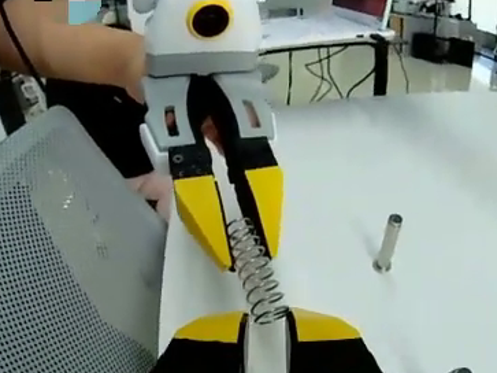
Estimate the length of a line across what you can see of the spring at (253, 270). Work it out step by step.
True size ≈ 1.6 cm
Endpoints: (238, 276), (270, 264)
Size in pixels = √((270 − 238)² + (276 − 264)²) = 34 px
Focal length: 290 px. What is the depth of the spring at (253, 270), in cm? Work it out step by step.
Distance from the camera = focal length × true size ÷ size in pixels = 290 × 1.6 ÷ 34 = 13.6 cm
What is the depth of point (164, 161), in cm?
15.5
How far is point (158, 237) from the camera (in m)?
0.286
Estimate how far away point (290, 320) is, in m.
0.099
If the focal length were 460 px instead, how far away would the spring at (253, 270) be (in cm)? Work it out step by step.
Distance from the camera = focal length × true size ÷ size in pixels = 460 × 1.6 ÷ 34 = 21.6 cm
